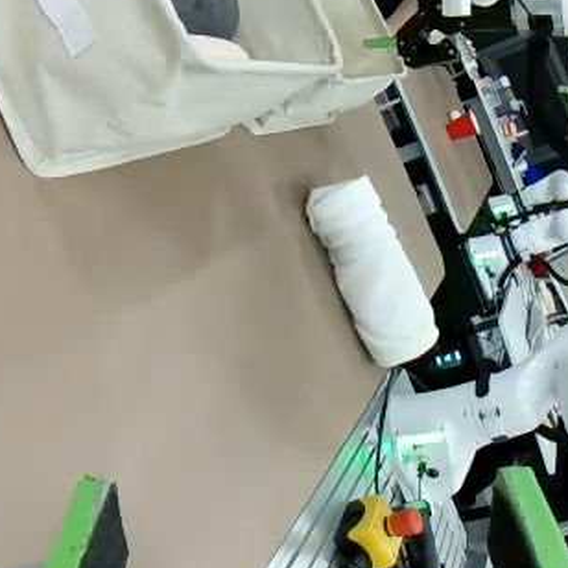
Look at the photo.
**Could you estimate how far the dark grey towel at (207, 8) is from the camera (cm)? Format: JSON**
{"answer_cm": 52.3}

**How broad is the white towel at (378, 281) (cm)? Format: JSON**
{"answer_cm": 8.1}

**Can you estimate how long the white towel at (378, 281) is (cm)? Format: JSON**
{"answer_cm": 20.9}

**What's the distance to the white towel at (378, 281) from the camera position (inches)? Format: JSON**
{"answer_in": 28.0}

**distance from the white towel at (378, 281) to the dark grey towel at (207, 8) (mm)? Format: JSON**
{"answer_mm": 336}

